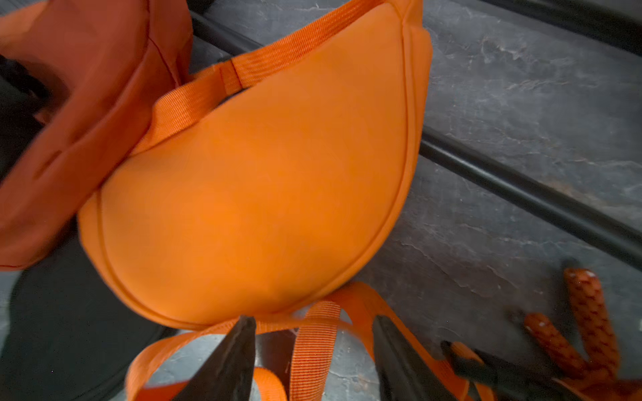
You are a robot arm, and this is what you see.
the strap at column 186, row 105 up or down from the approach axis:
up
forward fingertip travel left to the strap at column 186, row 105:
12.4 cm
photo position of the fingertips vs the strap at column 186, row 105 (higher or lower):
lower
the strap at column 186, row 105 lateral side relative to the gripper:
left
